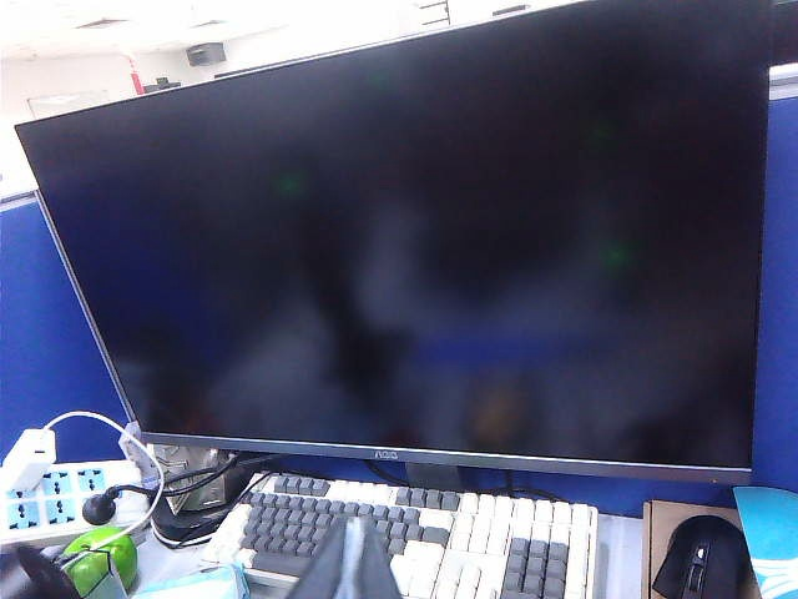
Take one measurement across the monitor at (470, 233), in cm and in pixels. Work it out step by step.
True size ~ 59.0 cm
Edges: (55, 228), (759, 237)
Size in pixels = sqrt((759 - 55)**2 + (237 - 228)**2) = 704 px
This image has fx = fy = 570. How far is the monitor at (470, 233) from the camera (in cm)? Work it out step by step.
Depth = focal length * true size / size in pixels = 570 * 59.0 / 704 = 47.8 cm
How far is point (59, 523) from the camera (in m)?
0.662
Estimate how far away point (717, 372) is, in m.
0.425
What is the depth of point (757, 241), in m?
0.375
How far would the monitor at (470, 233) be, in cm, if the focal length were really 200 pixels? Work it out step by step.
Depth = focal length * true size / size in pixels = 200 * 59.0 / 704 = 16.8 cm
